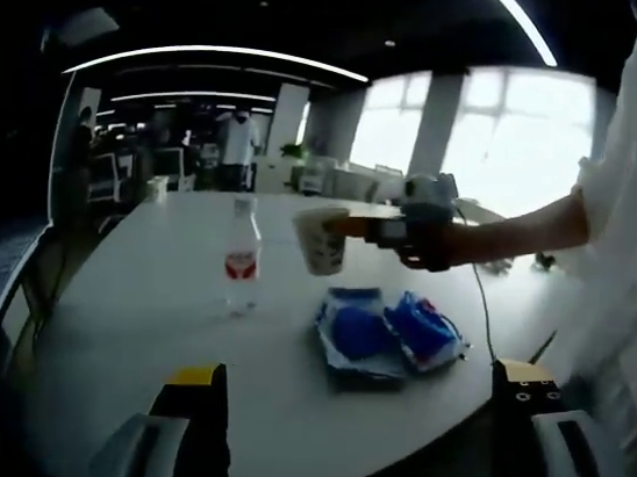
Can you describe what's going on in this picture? In an office-like room, a person's outstretched arm holds a gripper device at a white cup above a white table with a clear bottle and blue packages, while two dark gripper parts with yellow tips show at the bottom.
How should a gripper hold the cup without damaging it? Grip it gently around its sides and keep it upright, since squeezing too hard could crush it.
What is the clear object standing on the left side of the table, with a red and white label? It is a clear bottle with a red and white label.
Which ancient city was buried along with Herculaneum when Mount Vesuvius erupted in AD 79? Pompeii was buried along with Herculaneum in that eruption.
Estimate depth: the spot at pixel column 181, row 102. Roughly 266.6 centimeters.
Compute the depth of the white paper cup near column 321, row 241 in camera coordinates. It's roughly 30.8 centimeters from the lens.
Please determine whether the spot at pixel column 335, row 391 is closer to the camera than the white table near column 166, row 324. Yes or no? Yes
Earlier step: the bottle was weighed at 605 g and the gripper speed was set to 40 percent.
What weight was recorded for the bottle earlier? 605 g
